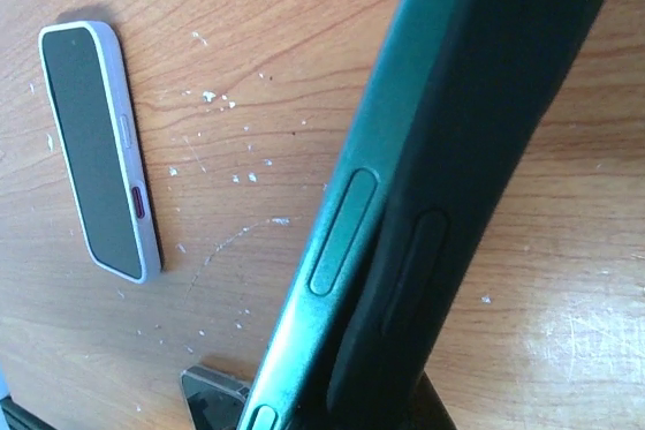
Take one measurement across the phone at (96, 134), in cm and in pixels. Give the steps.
True size ≈ 15.1 cm
Opposite edges: (74, 22), (125, 278)
Apparent size = √((125 − 74)² + (278 − 22)²) = 261 px
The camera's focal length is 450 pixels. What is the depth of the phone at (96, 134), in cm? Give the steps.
Distance = focal length × true size / apparent size = 450 × 15.1 / 261 = 26.0 cm
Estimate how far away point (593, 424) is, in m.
0.148
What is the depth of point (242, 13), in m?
0.184
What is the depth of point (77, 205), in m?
0.300
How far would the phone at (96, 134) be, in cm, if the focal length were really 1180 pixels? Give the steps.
Distance = focal length × true size / apparent size = 1180 × 15.1 / 261 = 68.3 cm
